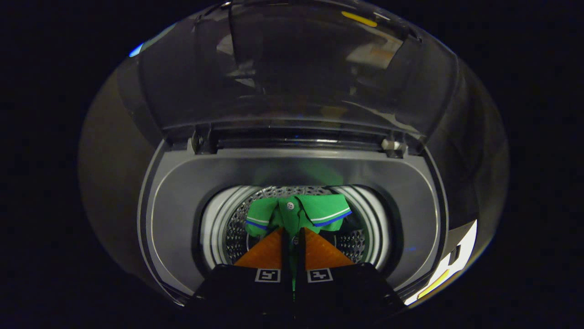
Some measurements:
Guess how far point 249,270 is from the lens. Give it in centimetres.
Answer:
6.7 cm
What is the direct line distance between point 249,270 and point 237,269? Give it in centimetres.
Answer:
0.8 cm
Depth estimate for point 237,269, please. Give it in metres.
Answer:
0.066 m
